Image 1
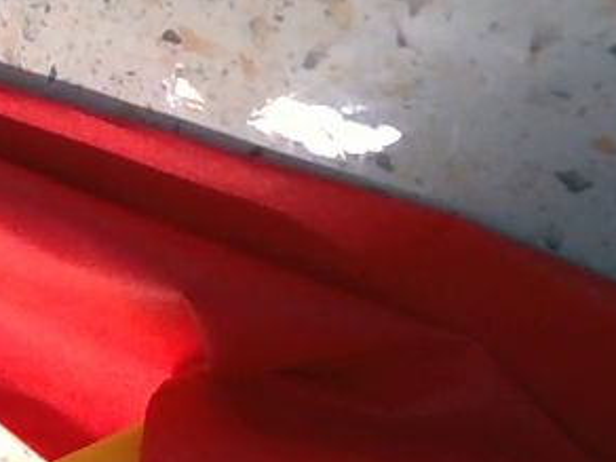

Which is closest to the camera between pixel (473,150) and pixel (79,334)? pixel (473,150)
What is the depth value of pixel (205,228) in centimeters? 8.4 cm
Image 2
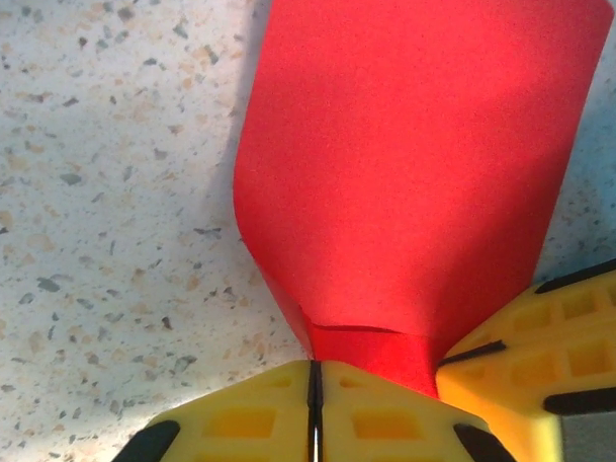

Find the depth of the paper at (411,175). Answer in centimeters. 11.0 cm
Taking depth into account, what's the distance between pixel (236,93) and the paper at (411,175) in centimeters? 5.2 cm
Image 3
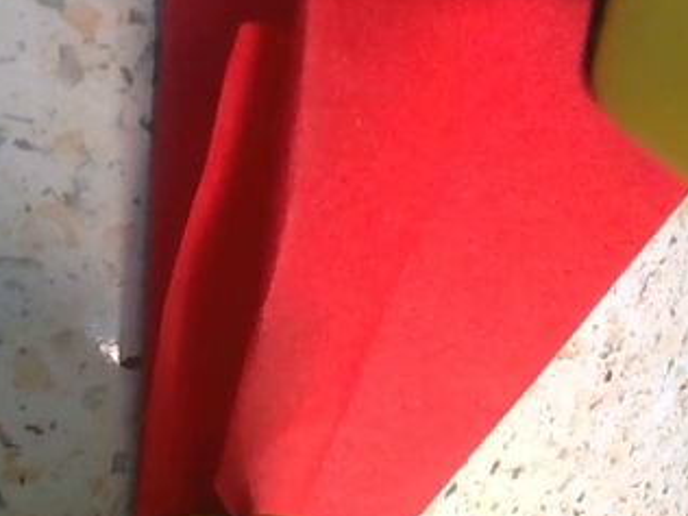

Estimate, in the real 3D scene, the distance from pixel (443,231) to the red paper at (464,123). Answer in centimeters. 1.4 cm
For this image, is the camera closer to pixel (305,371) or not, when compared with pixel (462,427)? yes
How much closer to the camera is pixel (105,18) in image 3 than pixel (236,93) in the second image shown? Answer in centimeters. 3.0 cm
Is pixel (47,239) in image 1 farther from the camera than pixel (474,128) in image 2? no
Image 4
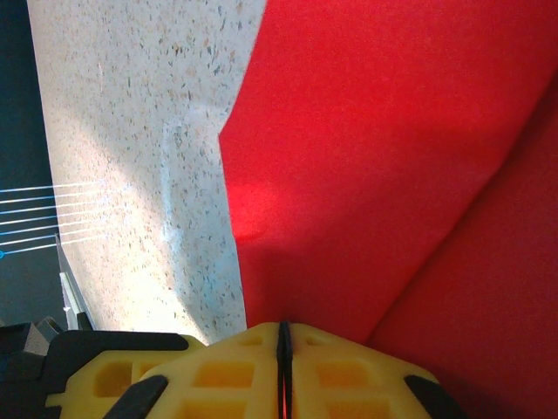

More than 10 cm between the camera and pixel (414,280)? no
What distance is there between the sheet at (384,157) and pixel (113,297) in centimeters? 29.6 cm
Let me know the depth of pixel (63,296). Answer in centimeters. 64.2 cm
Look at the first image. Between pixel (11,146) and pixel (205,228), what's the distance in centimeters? 2.6 cm
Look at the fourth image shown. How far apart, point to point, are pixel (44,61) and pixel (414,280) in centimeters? 48.2 cm
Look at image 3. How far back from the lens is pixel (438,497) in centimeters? 12.3 cm
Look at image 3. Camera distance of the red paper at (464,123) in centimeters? 10.5 cm
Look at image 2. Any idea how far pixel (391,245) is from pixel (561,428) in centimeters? 5.6 cm
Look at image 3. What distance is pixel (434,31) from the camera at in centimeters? 9.7 cm
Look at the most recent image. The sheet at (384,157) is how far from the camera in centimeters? 6.4 cm
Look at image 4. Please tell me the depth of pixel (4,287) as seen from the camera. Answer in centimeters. 57.7 cm
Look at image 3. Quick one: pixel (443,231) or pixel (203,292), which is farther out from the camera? pixel (443,231)
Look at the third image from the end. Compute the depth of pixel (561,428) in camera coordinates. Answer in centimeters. 7.7 cm
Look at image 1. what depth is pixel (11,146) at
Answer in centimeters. 9.1 cm
